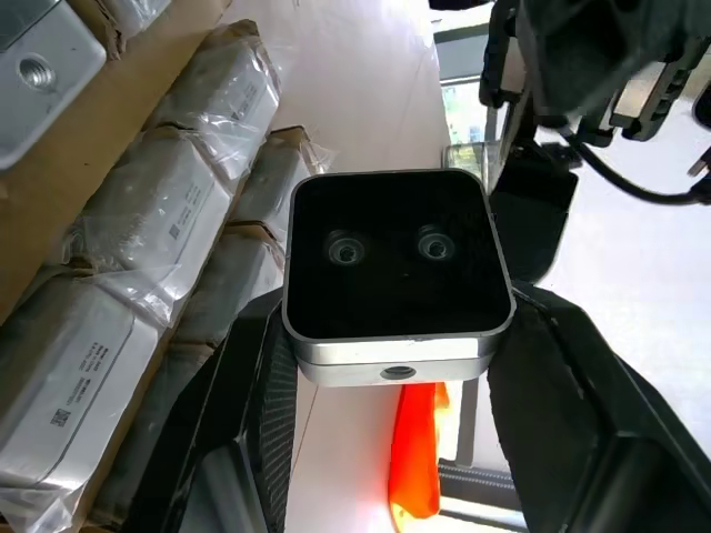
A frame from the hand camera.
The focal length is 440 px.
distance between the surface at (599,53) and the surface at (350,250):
0.05 m
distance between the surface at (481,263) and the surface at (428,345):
0.02 m
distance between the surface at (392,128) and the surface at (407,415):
0.30 m
